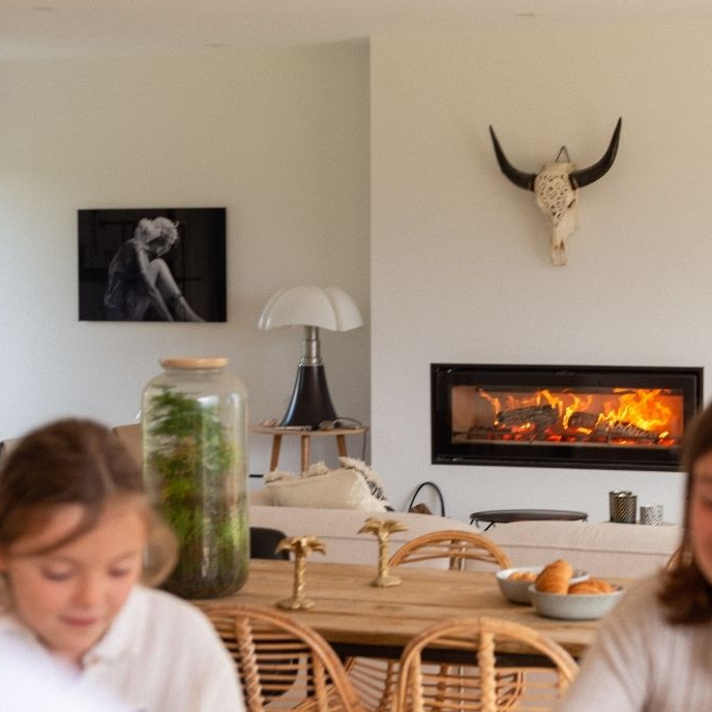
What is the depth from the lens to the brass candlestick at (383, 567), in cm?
321.9
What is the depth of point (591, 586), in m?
2.975
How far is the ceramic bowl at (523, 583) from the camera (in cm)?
307.6
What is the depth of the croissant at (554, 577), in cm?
295.7
